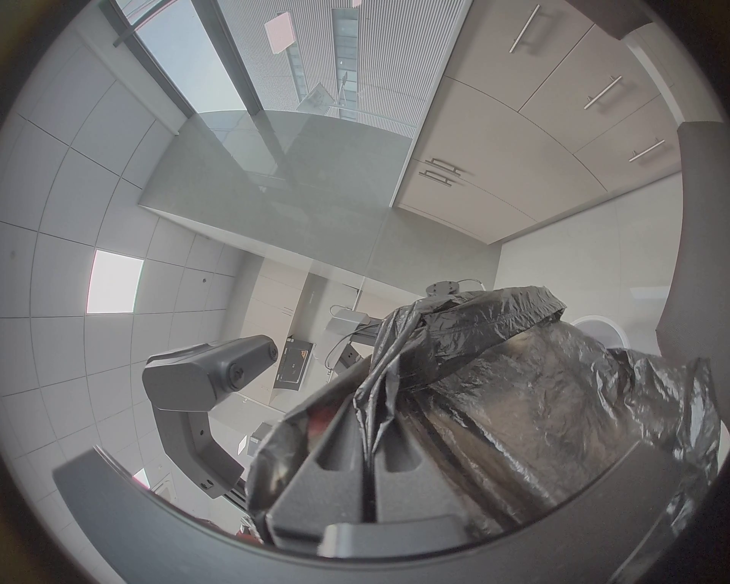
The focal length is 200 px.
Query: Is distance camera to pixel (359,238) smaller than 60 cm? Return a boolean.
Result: false
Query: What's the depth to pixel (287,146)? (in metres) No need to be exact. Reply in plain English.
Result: The distance between the lens and pixel (287,146) is 1.09 m.
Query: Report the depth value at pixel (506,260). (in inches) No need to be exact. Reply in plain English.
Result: Pixel (506,260) is at a depth of 41 in.
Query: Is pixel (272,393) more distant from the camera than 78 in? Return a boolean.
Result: true
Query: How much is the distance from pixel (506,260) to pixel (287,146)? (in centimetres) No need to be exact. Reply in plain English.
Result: Measured in 3D, the distance from pixel (506,260) to pixel (287,146) is 160 cm.
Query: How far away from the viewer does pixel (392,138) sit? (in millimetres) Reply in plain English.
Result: From where the picture was taken, pixel (392,138) is about 1119 mm away.
